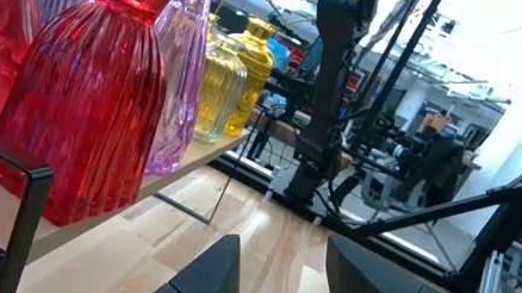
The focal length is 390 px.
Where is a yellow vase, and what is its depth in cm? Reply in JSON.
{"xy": [255, 55], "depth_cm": 39.3}
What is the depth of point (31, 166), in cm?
13.0
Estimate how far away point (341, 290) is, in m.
0.09
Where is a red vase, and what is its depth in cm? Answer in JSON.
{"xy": [86, 100], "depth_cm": 15.5}
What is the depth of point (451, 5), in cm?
428.1
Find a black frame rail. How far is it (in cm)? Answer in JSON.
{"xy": [4, 261], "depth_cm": 13.5}
